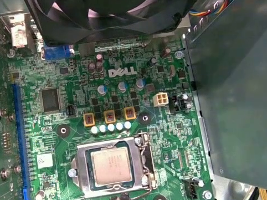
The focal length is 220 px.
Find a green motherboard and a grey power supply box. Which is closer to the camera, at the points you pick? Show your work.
Green motherboard: pixel (159, 137), depth ≈ 20.0 cm
Grey power supply box: pixel (236, 88), depth ≈ 15.8 cm
Compare the depths: 15.8 < 20.0
Closer: grey power supply box
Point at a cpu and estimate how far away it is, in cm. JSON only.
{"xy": [111, 165], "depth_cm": 18.8}
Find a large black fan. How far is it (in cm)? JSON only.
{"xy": [109, 5], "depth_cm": 11.8}
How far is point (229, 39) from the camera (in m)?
0.158
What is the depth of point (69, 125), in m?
0.198
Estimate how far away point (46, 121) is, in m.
0.197
